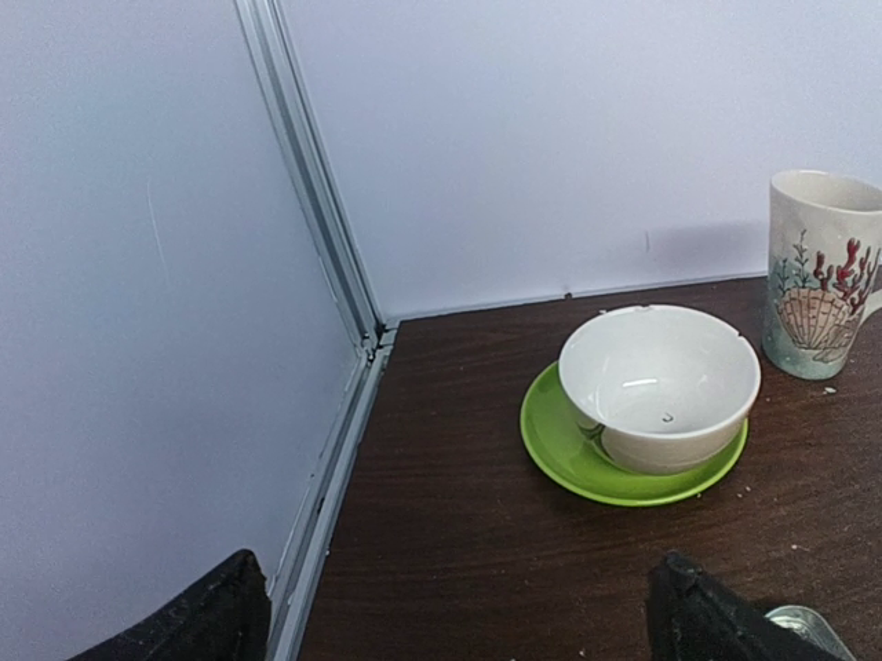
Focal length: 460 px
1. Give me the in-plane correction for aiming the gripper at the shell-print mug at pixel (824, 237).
22.7 cm to the right / 5.7 cm up.
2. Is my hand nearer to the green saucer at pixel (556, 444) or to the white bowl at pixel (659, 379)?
The green saucer.
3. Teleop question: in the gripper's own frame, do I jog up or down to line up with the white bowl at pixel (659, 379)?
Down.
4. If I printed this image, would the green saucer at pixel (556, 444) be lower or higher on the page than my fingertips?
Higher.
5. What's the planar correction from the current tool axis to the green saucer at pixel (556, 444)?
6.4 cm to the right / 9.1 cm down.
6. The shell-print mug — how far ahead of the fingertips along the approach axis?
~16.5 cm.
